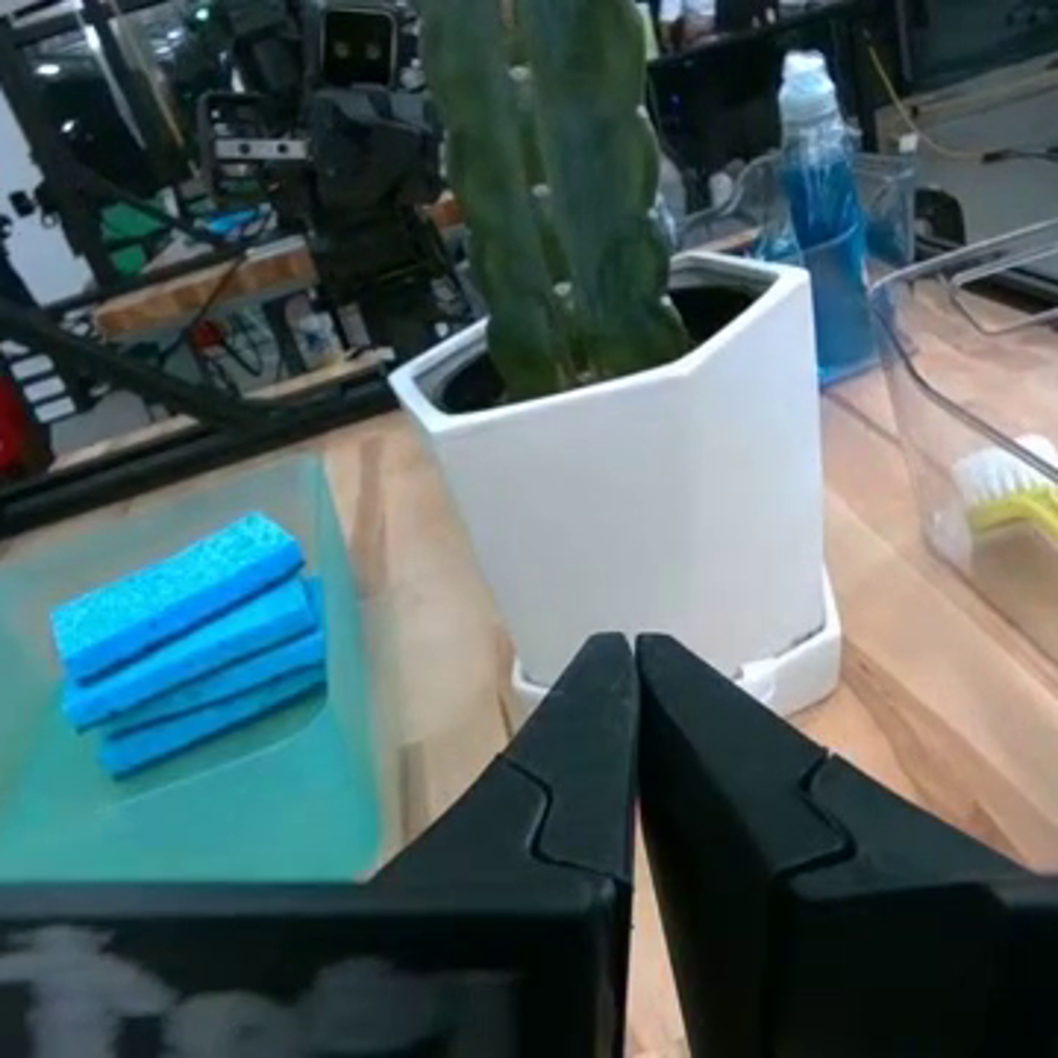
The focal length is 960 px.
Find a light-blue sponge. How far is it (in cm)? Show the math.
Location: (168, 598)
Opposite edges: (60, 651), (287, 534)
Size in pixels = √((287 − 60)² + (651 − 534)²) = 255 px
Actual size ≈ 10.4 cm
Distance from the camera = focal length × actual size / size in pixels = 960 × 10.4 / 255 = 39.2 cm
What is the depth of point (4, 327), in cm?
67.3
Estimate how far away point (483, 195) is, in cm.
28.7
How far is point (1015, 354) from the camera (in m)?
0.531
